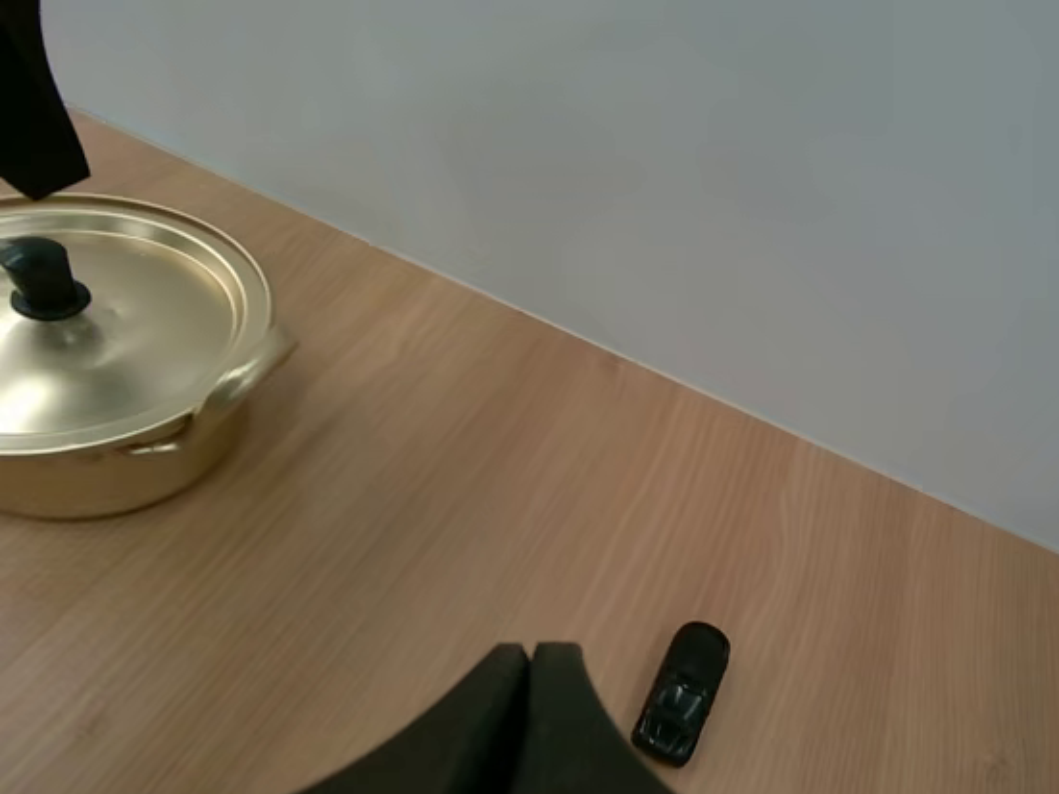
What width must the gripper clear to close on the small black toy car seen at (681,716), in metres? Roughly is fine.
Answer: 0.03 metres
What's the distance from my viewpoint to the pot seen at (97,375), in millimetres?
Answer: 294 millimetres
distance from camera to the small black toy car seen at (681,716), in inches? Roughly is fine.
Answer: 13 inches
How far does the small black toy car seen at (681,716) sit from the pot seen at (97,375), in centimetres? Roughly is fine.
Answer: 28 centimetres
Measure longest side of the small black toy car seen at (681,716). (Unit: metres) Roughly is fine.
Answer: 0.07 metres
